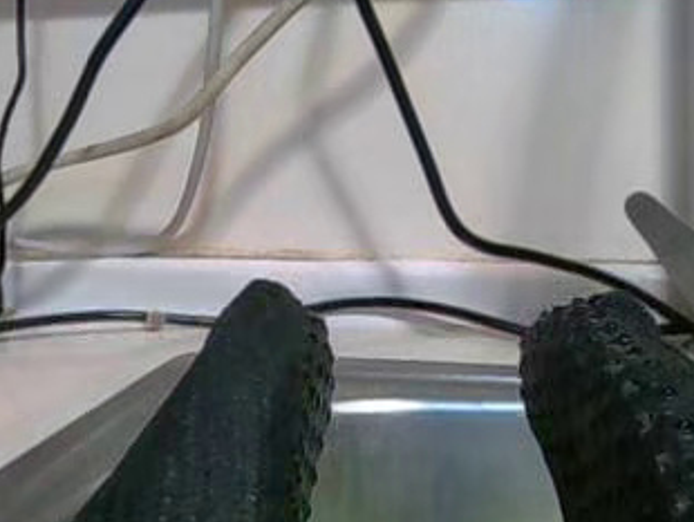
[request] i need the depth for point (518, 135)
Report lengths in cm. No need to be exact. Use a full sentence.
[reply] From where the picture was taken, point (518, 135) is about 46 cm away.
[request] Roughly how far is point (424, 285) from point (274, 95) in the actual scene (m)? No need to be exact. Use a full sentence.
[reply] The distance of point (424, 285) from point (274, 95) is about 0.13 m.
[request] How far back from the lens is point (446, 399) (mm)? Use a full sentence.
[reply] From the viewpoint of this photo, point (446, 399) is 385 mm away.
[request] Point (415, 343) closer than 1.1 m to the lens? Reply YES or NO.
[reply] YES
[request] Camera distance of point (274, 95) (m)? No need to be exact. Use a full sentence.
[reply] In this image, the depth of point (274, 95) is roughly 0.49 m.
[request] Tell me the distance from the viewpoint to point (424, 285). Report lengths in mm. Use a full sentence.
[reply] In this image, the depth of point (424, 285) is roughly 480 mm.
